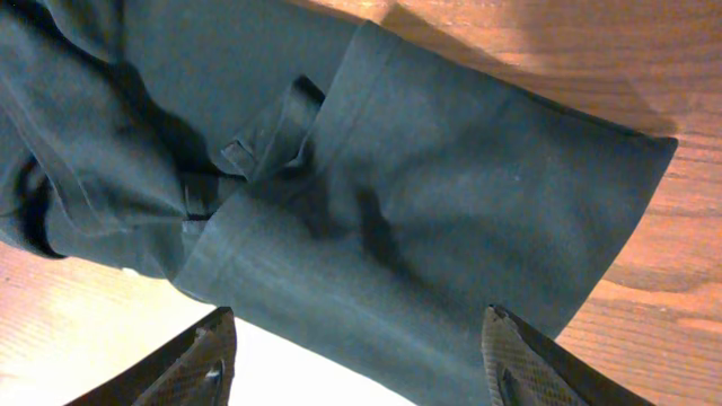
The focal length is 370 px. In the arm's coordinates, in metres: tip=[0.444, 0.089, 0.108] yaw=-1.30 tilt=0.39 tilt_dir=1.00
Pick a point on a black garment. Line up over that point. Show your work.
Black garment: at (354, 191)
Going straight down, the gripper lands at: (408, 243)
Error right in the image ≈ -0.029 m
Error up in the image ≈ 0.026 m
Image right, in the arm's axes = (cos(yaw), sin(yaw)) = (cos(-1.30), sin(-1.30)) = (0.267, -0.964)
Image up, in the arm's axes = (-sin(yaw), cos(yaw)) = (0.964, 0.267)
Move = error right × image right + error up × image up = -0.029 × (0.267, -0.964) + 0.026 × (0.964, 0.267) = (0.017, 0.035) m
New position = tip + move = (0.444, 0.089) + (0.017, 0.035) = (0.461, 0.124) m
Distance to move = √(0.017² + 0.035²) = 0.039 m
Lined up before moving (within 0.02 m)? 0.039 ≥ 0.02, so no
